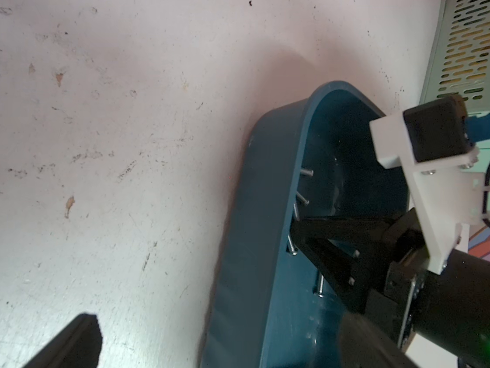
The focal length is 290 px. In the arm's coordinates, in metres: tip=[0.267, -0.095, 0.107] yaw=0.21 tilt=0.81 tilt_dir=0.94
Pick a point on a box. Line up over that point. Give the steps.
Box: pixel (243, 270)
Going straight down, the gripper lands at: (114, 262)
Offset right in the image ≈ 0.075 m
Offset up in the image ≈ -0.012 m
Image right, in the arm's axes = (cos(yaw), sin(yaw)) = (cos(0.21), sin(0.21)) = (0.978, 0.208)
Image up, in the arm's axes = (-sin(yaw), cos(yaw)) = (-0.208, 0.978)
Move = offset right × image right + offset up × image up = 0.075 × (0.978, 0.208) + (-0.012) × (-0.208, 0.978) = (0.076, 0.004) m
Goal = tip + move = (0.267, -0.095) + (0.076, 0.004) = (0.343, -0.091) m
Distance to move = √(0.076² + 0.004²) = 0.076 m
Lined up before moving (within 0.02 m)? 0.076 ≥ 0.02, so no
